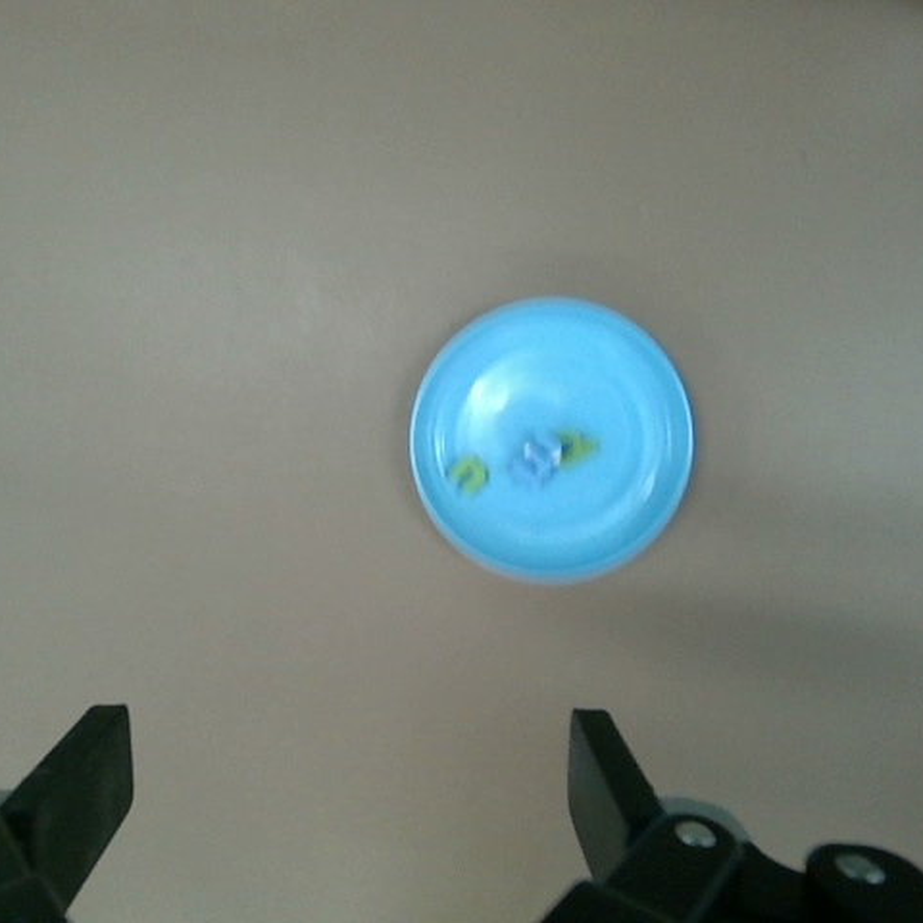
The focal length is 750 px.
Query: What distance along the pointing axis separates the jaws from the blue plate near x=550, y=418? No need to be exact. Don't use digits.
Result: forty centimetres
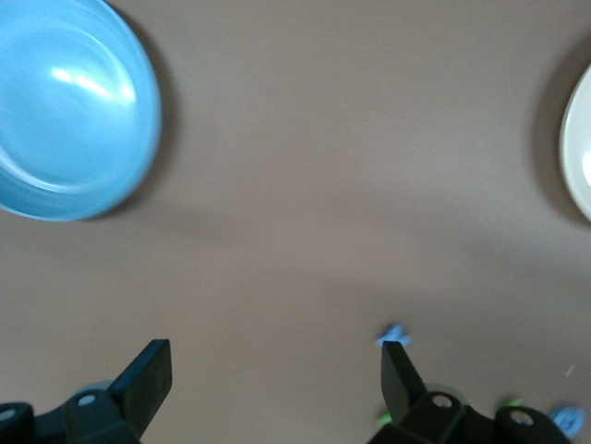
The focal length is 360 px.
Query: What distance along the pointing axis separates the jaws from the blue plate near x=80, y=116? No need to be exact. Don't use digits.
Result: sixteen centimetres
